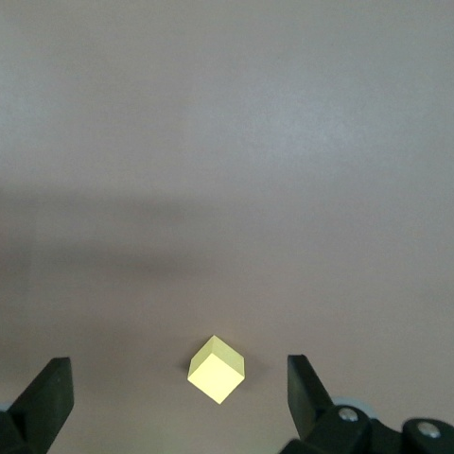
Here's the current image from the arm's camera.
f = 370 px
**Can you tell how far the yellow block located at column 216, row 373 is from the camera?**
~54.2 centimeters

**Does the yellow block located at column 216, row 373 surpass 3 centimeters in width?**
yes

